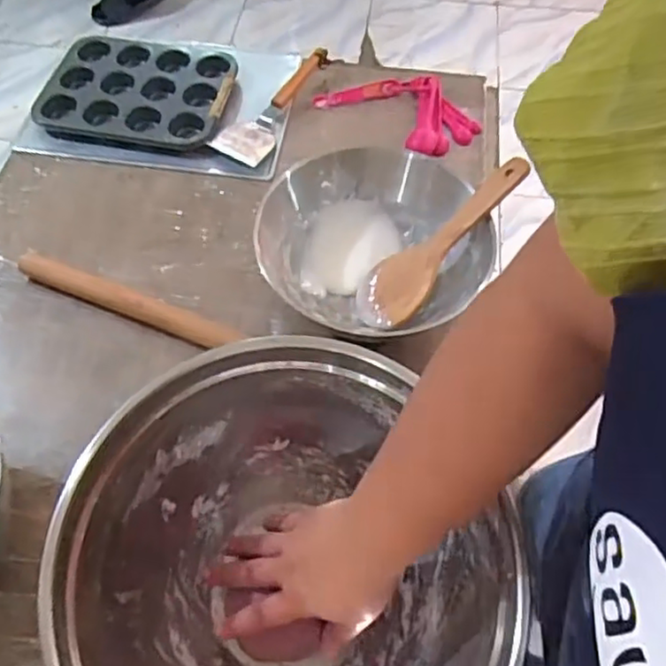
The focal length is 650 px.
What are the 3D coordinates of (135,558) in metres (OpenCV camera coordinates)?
(-0.161, 0.181, 0.542)

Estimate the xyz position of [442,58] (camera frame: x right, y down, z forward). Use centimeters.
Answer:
(31.8, -79.8, 183.4)

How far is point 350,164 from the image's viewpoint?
0.72 meters

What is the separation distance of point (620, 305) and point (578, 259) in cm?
3.3

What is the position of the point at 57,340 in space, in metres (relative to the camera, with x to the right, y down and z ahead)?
(-0.300, 0.006, 0.698)

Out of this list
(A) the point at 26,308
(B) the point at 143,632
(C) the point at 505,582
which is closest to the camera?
(C) the point at 505,582

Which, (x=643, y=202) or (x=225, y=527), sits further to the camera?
(x=225, y=527)

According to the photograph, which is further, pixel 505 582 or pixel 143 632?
pixel 143 632

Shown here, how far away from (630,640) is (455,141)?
0.73 m

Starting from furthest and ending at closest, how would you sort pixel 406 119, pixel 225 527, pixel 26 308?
pixel 406 119 → pixel 26 308 → pixel 225 527

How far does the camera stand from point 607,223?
229 mm

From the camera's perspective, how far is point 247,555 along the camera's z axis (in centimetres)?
54.1

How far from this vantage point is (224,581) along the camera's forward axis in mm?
532

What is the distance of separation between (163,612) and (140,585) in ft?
0.10

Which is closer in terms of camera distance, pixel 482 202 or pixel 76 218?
pixel 482 202

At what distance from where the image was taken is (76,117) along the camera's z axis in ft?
2.71

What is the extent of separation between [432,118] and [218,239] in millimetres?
327

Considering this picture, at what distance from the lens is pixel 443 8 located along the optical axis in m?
1.87

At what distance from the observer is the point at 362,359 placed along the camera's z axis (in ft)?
1.69

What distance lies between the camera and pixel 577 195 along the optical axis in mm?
231

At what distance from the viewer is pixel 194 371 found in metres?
0.51

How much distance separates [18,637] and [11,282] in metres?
0.37

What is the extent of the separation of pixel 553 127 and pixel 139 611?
0.48 metres
